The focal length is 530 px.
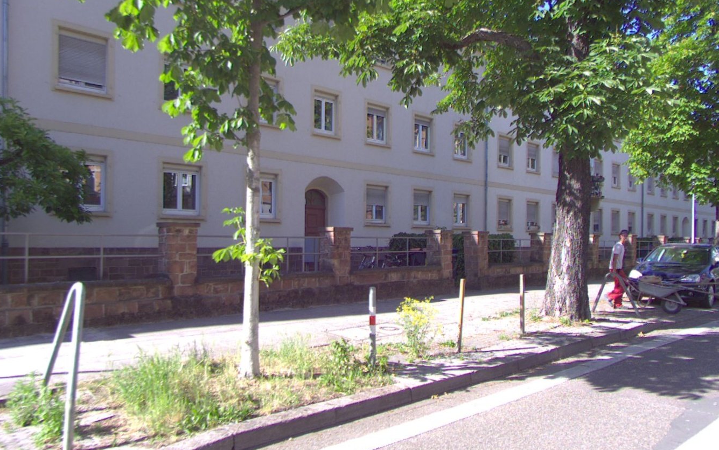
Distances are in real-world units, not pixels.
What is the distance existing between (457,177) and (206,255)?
41.4 feet

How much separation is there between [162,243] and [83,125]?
6.34m

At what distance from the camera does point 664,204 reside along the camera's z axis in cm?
4180

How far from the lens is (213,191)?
15.9 meters

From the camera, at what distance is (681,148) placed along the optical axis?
17.5 meters

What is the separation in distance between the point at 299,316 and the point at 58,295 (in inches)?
153

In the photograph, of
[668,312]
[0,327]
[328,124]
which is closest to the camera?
[0,327]

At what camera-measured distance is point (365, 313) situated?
32.8 ft

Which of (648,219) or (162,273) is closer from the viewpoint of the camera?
(162,273)

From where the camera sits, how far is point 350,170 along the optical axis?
64.8ft

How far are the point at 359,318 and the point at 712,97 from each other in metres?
14.7

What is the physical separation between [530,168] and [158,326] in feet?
79.0

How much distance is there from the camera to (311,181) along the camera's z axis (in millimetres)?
18558

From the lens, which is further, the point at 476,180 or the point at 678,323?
the point at 476,180

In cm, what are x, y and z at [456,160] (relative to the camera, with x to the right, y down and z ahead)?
(432, -277, 2419)

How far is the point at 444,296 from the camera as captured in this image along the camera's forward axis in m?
12.8

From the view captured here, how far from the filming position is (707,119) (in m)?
18.5

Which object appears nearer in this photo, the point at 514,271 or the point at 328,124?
the point at 514,271

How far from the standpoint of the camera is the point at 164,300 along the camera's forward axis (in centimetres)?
861

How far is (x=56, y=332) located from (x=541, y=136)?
315 inches

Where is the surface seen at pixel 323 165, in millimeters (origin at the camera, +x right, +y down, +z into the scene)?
(-1301, -2036, 18869)

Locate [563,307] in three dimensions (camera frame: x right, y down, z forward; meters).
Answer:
(3.42, 1.35, 9.21)

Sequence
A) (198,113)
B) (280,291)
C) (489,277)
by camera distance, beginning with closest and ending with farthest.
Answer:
(198,113) < (280,291) < (489,277)
